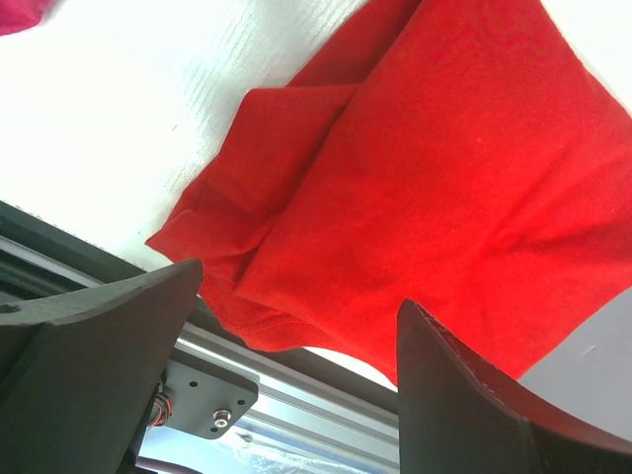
Measured in 3D, the distance from the spot at pixel (481, 63) to the spot at pixel (227, 277) is 0.158 metres.
From the viewpoint of this photo, the spot at pixel (384, 91) is 0.169 metres away.
In this image, the depth of the spot at pixel (161, 227) is roughly 0.192 metres.
Given the spot at pixel (227, 277) and the spot at pixel (481, 63), the farther one from the lens is the spot at pixel (227, 277).
Measured in 3D, the distance from the spot at pixel (384, 91) to the spot at pixel (161, 227) is 0.125 metres.
Measured in 3D, the distance from the spot at pixel (400, 182) to the spot at pixel (310, 65) is 0.069 metres.
